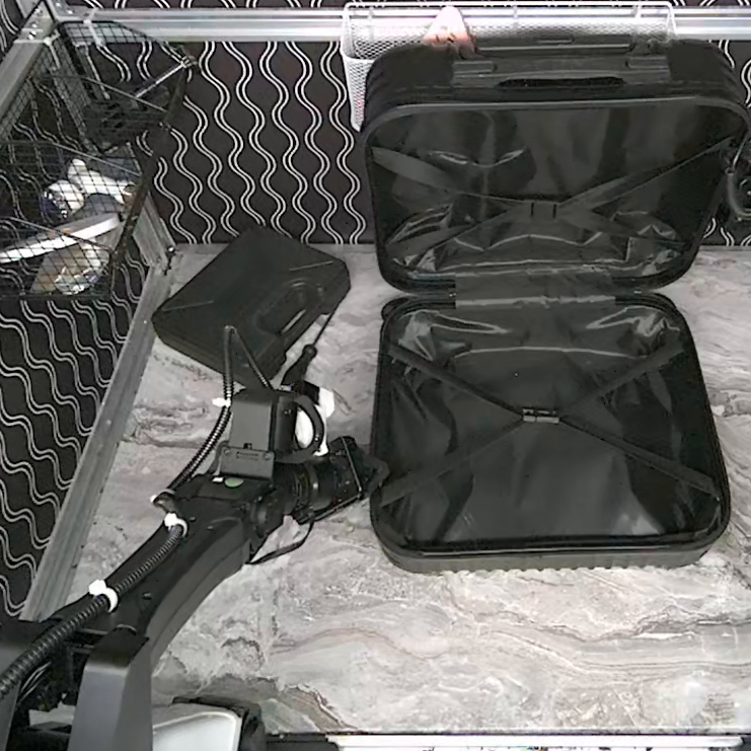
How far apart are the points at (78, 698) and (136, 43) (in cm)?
79.4
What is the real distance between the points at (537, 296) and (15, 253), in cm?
61.2
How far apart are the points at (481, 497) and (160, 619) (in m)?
0.486
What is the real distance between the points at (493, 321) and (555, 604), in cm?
38.3
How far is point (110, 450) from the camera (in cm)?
102.7
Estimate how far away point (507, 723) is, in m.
0.796
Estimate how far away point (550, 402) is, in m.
1.009
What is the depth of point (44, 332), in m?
0.957
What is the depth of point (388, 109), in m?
0.743
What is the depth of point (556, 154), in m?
0.934
